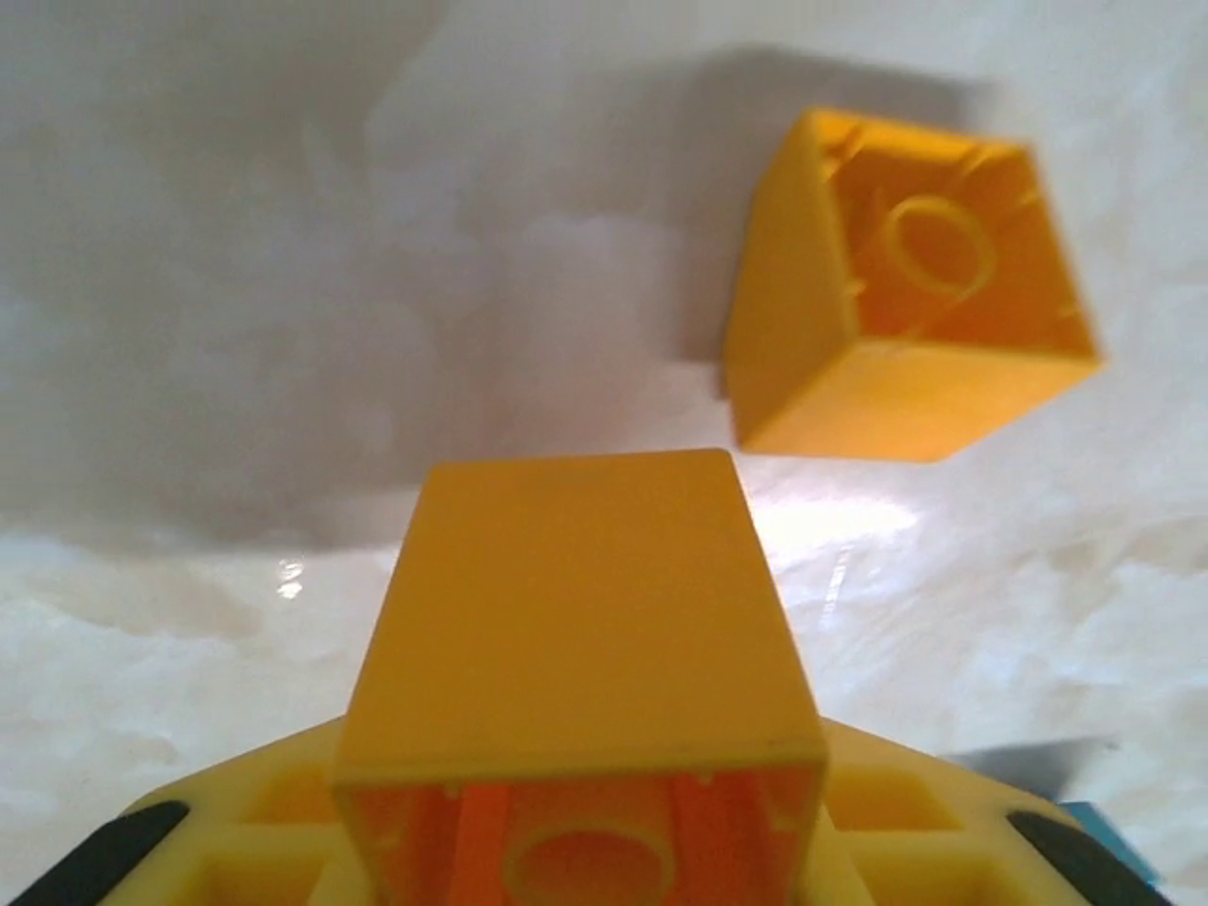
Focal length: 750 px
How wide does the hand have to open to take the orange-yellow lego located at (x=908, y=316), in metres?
About 0.04 m.
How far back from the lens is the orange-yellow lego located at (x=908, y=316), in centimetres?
About 8 cm.
